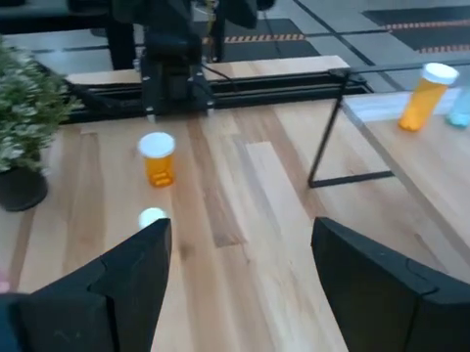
### Not the length, the width: how wide is the white cap at pixel (156, 145)? Give it in centimeters. No need to be exact.
5

### whats closer to the camera the dark pot at pixel (17, 187) or the small orange bottle at pixel (439, 76)
small orange bottle

### camera to the white cap at pixel (156, 145) distance pls
Give it in centimeters. No need to be exact.
42

